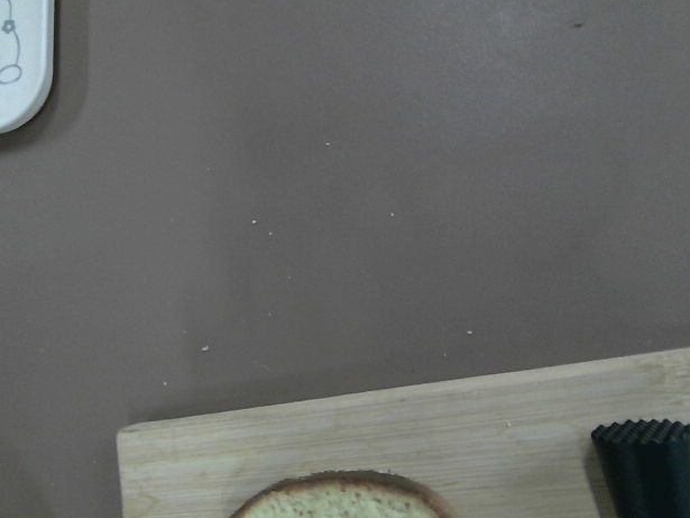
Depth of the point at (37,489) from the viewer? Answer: 28.5 centimetres
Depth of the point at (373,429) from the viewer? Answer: 22.8 centimetres
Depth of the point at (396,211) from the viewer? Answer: 25.6 centimetres
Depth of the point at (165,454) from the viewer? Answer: 24.9 centimetres
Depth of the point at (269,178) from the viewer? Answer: 27.5 centimetres
